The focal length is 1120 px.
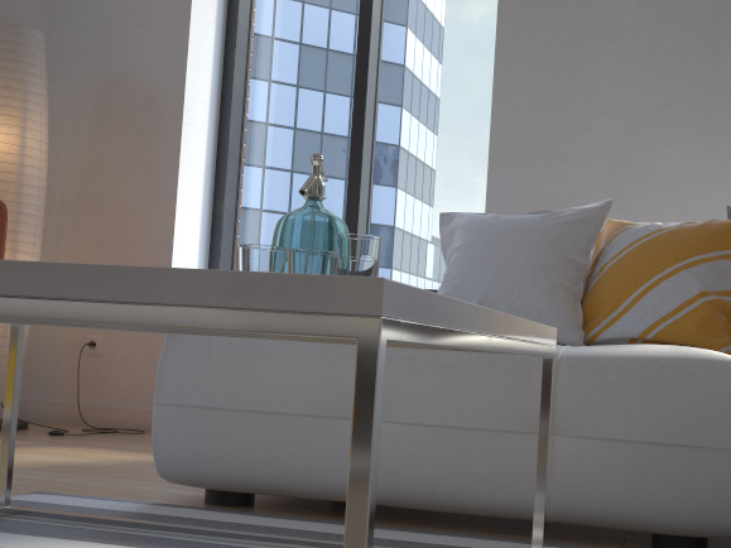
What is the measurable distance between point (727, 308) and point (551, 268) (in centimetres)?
48

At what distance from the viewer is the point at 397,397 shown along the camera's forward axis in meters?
2.43

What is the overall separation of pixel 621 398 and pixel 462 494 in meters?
0.40

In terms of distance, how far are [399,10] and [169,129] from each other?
1.14 m

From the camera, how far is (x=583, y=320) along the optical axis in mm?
2983

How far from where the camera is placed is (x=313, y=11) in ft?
16.7

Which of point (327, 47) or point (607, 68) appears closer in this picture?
point (607, 68)

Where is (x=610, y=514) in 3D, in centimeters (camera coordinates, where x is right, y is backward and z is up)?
(51, -229, -50)

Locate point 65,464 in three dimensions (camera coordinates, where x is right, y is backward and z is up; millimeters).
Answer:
(-874, -3315, -555)

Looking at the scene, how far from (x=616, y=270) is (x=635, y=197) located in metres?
1.23

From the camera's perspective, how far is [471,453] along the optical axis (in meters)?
2.37

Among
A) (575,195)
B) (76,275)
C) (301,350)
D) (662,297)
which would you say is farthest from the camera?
(575,195)

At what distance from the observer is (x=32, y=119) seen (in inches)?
173

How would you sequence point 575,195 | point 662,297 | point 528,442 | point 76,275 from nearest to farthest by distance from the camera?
point 76,275 → point 528,442 → point 662,297 → point 575,195

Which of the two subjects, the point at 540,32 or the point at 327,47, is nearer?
the point at 540,32

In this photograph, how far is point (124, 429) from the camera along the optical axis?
4635 mm

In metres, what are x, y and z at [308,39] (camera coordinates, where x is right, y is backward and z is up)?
(-0.25, -5.08, 1.05)

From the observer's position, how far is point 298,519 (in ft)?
7.93

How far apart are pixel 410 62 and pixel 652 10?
116 cm

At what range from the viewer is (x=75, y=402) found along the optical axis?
15.5 ft

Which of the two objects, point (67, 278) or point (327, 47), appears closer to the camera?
point (67, 278)

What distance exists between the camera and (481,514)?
7.91 ft

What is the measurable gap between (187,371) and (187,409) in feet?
0.28
